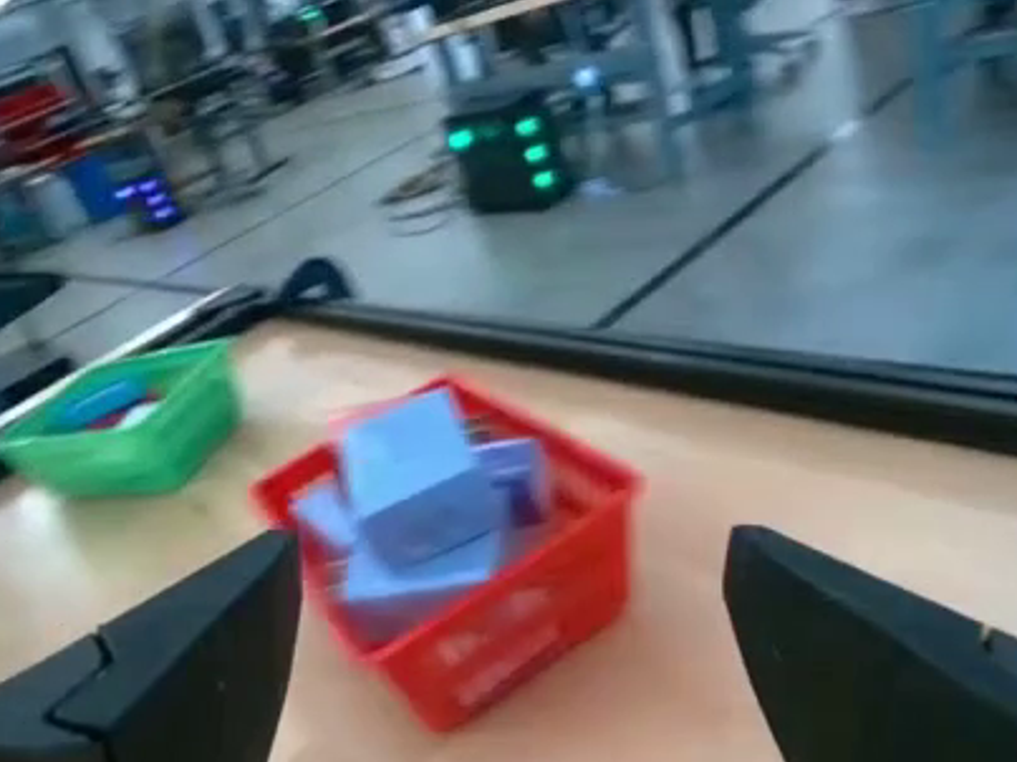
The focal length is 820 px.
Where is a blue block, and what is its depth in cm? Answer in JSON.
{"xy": [425, 500], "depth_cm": 26.9}
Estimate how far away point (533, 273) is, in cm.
306.4
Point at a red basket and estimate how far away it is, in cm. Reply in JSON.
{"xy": [468, 654], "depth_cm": 26.9}
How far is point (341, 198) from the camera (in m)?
5.101
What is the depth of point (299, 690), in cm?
33.3
